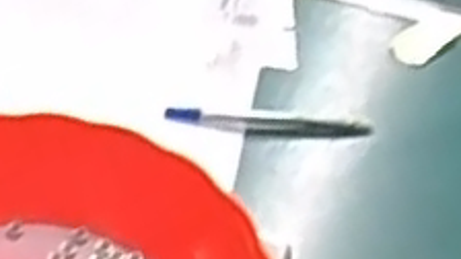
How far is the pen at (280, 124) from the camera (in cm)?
81.2
